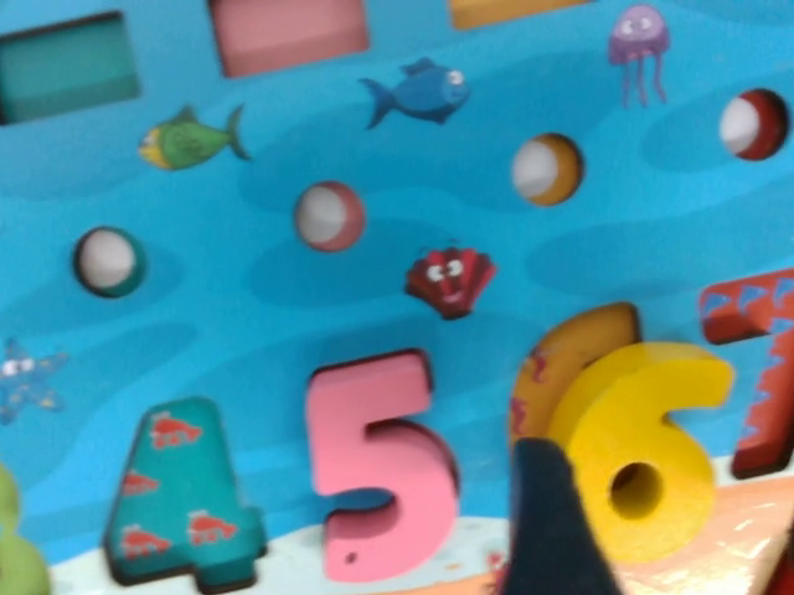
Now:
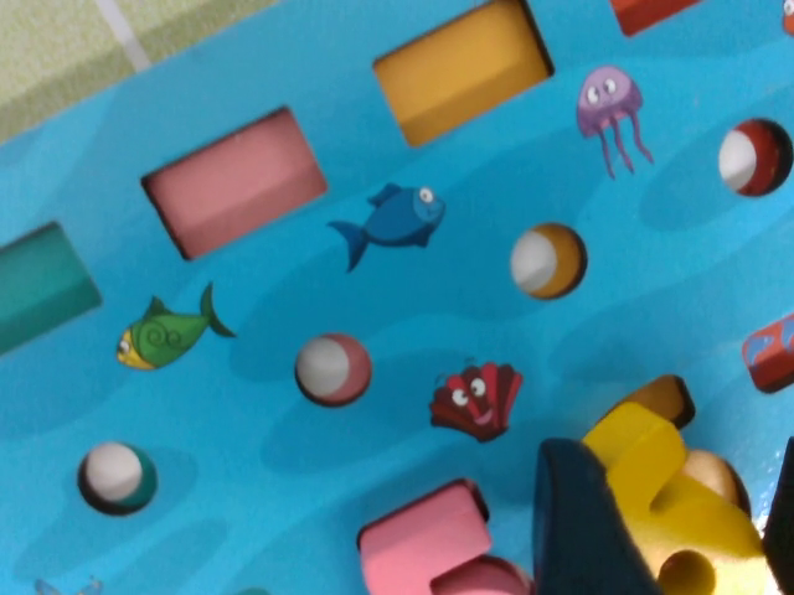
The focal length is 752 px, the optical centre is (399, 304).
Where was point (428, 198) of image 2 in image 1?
[456, 81]
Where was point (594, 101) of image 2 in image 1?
[628, 33]
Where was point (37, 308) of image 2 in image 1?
[80, 84]
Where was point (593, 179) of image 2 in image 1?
[607, 104]
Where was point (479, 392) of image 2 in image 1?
[454, 273]
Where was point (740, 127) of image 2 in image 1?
[748, 94]
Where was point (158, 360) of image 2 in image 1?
[176, 162]
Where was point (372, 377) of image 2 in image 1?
[362, 233]
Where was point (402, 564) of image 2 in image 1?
[346, 405]
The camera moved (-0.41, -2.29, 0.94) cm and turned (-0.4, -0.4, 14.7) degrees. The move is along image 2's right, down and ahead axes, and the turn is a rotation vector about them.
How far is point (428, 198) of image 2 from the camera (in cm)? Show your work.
Same point in image 1: (456, 81)
Lens distortion: small
With the camera's turn undone = (456, 81) rotated by (0.4, 0.4, -14.7) degrees = (402, 67)
Parallax in y = 67 - 198 = -131 px
Pixels from centre = 67 - 304 = -237 px
Depth = (focal length * move down - pixels from centre * move ahead) / parallax = (752 * (-2.29) - (-237) * 0.94) / (-131) = (-1722.08 - (-222.78)) / (-131) = -1499.3 / (-131) = 11.4 cm
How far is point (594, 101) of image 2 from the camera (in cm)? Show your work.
Same point in image 1: (628, 33)
Lens distortion: small
With the camera's turn undone = (628, 33) rotated by (0.4, 0.4, -14.7) degrees = (557, -24)
Parallax in y = -24 - 101 = -125 px
Pixels from centre = -24 - 304 = -328 px
Depth = (focal length * move down - pixels from centre * move ahead) / parallax = (752 * (-2.29) - (-328) * 0.94) / (-125) = (-1722.08 - (-308.32)) / (-125) = -1413.76 / (-125) = 11.3 cm
